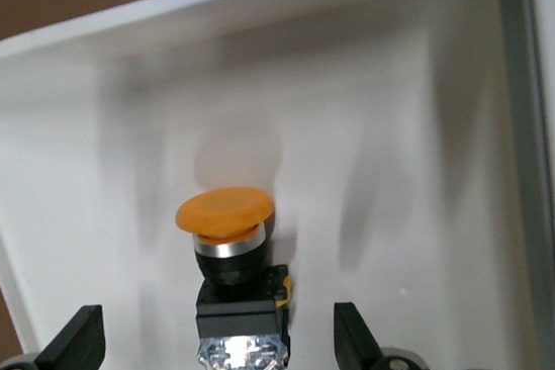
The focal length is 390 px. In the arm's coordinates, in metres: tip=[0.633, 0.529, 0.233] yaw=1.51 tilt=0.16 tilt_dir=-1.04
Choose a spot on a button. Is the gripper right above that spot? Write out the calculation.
Button: pixel (225, 257)
Going straight down, the gripper lands at: (218, 310)
Gap right in the image: about 0.005 m
Gap up in the image: about 0.028 m
Image right, in the arm's axes = (cos(yaw), sin(yaw)) = (cos(1.51), sin(1.51)) = (0.061, 0.998)
Image up, in the arm's axes = (-sin(yaw), cos(yaw)) = (-0.998, 0.061)
Move = gap right * image right + gap up * image up = 0.005 * (0.061, 0.998) + 0.028 * (-0.998, 0.061) = (-0.028, 0.007) m
New position = tip + move = (0.633, 0.529) + (-0.028, 0.007) = (0.605, 0.536) m
Length of the move = sqrt((-0.028)^2 + 0.007^2) = 0.029 m
Lined up (within 0.02 m)? 0.029 >= 0.02, so no
